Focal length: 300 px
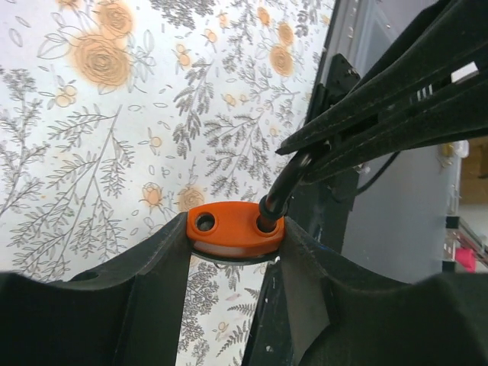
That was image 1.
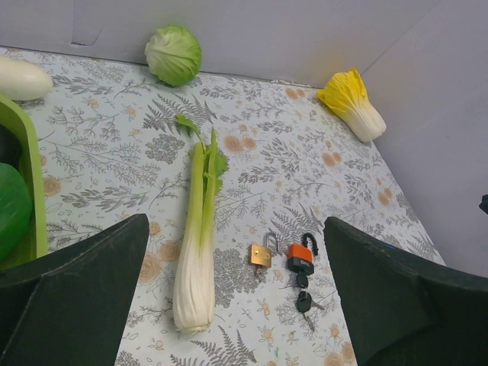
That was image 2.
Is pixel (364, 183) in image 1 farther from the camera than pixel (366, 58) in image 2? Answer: Nope.
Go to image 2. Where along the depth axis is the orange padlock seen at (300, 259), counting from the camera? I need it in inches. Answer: Approx. 19.4 inches.
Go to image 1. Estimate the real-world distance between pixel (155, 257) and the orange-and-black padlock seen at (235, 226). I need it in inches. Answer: Approx. 1.7 inches.
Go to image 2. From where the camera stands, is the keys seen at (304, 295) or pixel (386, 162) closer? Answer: The keys seen at (304, 295).
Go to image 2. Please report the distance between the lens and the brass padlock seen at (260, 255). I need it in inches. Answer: Approx. 18.6 inches.
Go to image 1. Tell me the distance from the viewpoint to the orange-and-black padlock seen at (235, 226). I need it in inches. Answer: Approx. 5.0 inches.
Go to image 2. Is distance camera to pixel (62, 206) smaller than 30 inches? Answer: Yep.
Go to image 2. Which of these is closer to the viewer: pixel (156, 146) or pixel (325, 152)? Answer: Pixel (156, 146).
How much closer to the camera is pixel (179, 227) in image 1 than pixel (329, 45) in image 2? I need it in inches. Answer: 24.2 inches.
